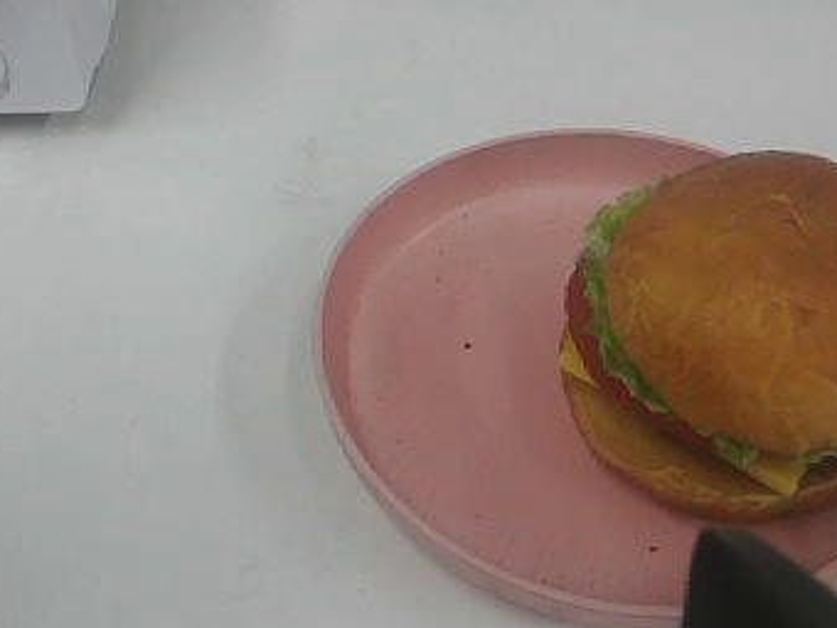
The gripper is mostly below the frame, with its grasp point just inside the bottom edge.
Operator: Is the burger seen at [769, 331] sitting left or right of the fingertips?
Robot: right
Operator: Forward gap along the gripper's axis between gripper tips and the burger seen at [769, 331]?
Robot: 7.8 inches
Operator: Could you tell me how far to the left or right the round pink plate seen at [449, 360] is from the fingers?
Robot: right: 1.7 inches
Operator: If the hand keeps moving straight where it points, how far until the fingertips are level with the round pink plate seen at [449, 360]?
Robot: 11.2 inches
